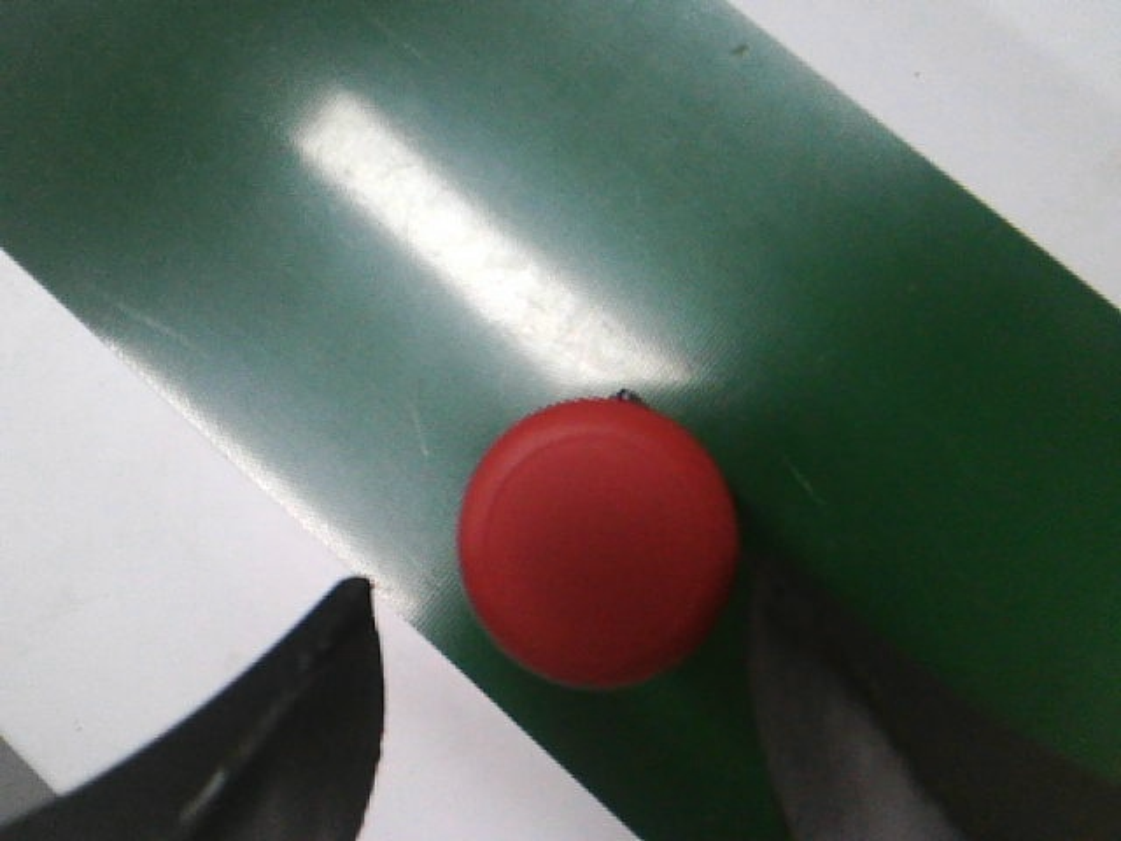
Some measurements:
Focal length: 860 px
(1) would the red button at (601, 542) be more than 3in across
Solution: no
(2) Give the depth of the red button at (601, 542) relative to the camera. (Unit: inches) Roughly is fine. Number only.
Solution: 5
